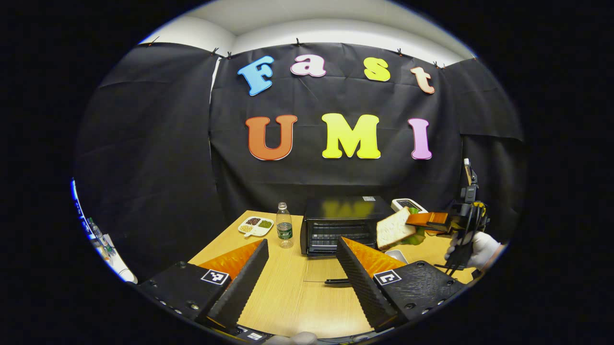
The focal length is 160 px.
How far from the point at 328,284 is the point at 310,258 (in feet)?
0.464

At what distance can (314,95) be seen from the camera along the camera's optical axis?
0.767 meters

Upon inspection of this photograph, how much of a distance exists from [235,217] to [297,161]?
606mm

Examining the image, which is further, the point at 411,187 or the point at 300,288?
the point at 411,187

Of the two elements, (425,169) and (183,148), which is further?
(425,169)

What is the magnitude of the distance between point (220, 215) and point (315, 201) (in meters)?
0.697

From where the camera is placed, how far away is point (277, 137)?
0.827 metres

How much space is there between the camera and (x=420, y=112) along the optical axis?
2.250 ft

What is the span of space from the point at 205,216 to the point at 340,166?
87.8 centimetres

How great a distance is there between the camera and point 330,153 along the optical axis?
82.6cm

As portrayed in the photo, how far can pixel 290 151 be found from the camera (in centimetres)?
83.6

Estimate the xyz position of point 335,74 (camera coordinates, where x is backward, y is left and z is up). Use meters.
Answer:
(-0.722, -0.182, 0.695)

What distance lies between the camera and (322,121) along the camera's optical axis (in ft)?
2.622

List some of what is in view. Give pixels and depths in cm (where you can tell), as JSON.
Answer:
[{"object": "wooden table", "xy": [288, 297]}, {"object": "oven", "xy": [348, 211], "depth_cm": 47.7}]

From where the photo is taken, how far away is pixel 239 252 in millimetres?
107

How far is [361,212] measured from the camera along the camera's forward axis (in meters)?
0.459

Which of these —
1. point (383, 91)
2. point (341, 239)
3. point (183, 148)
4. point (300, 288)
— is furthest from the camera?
point (383, 91)

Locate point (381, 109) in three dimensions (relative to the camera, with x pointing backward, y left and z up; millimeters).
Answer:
(-753, -451, 448)
